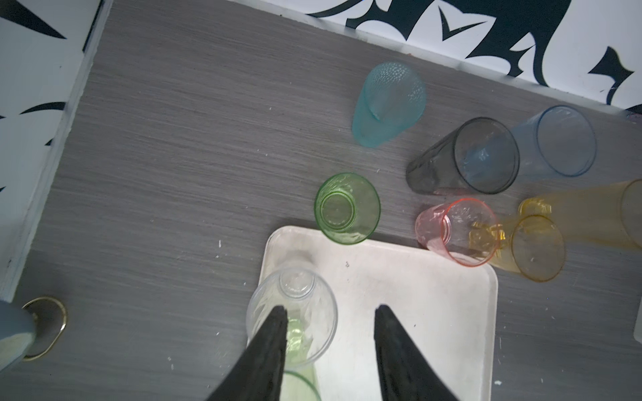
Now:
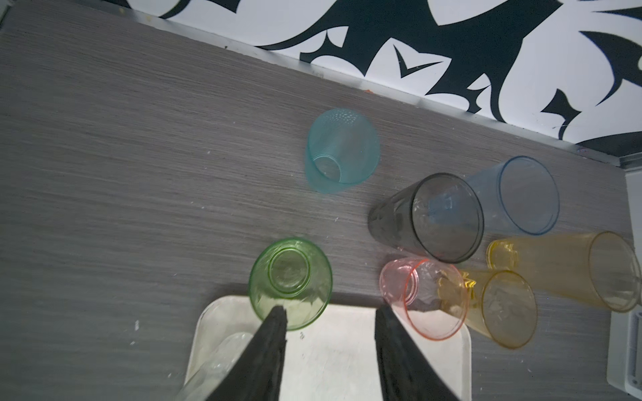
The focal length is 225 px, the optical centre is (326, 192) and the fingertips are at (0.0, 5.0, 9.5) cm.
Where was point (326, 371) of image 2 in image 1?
[367, 294]
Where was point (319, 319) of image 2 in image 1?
[362, 252]
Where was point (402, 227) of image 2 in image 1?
[442, 168]
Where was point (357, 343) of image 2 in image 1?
[394, 275]
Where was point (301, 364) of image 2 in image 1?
[346, 286]
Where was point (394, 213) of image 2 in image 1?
[436, 156]
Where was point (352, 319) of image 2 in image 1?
[390, 255]
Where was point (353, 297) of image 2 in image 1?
[391, 238]
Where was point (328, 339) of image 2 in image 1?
[369, 269]
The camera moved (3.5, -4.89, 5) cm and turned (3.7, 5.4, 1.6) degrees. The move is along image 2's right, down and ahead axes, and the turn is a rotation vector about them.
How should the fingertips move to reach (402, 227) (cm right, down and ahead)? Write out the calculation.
In image 1: (442, 168)
Lens distortion: small
Without the rotation = (442, 168) rotated by (-3.7, -5.4, -1.6) degrees = (415, 181)
Parallax in y = 181 − 227 = -46 px
Pixels from centre = 181 − 192 = -11 px
Depth = (focal length × move down − pixels from centre × move ahead) ÷ parallax = (225 × (-4.89) − (-11) × 5) ÷ (-46) = (-1100.25 − (-55)) ÷ (-46) = -1045.25 ÷ (-46) = 22.7 cm
Right of the camera ≈ 7.6 cm
Down from the camera ≈ 3.3 cm
Offset = (right, down, depth) − fingertips = (7.6, 3.3, 22.7) − (0.0, 5.0, 9.5) = (7.6, -1.7, 13.2) cm
Between the fingers? no
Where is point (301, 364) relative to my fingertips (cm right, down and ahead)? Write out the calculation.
In image 1: (346, 286)
Lens distortion: small
Without the rotation = (346, 286) rotated by (-3.7, -5.4, -1.6) degrees = (328, 303)
Parallax in y = 303 − 364 = -61 px
Pixels from centre = 303 − 192 = 111 px
Depth = (focal length × move down − pixels from centre × move ahead) ÷ parallax = (225 × (-4.89) − 111 × 5) ÷ (-61) = (-1100.25 − 555) ÷ (-61) = -1655.25 ÷ (-61) = 27.1 cm
Right of the camera ≈ -3.1 cm
Down from the camera ≈ 19.4 cm
Offset = (right, down, depth) − fingertips = (-3.1, 19.4, 27.1) − (0.0, 5.0, 9.5) = (-3.1, 14.4, 17.6) cm
Between the fingers? no
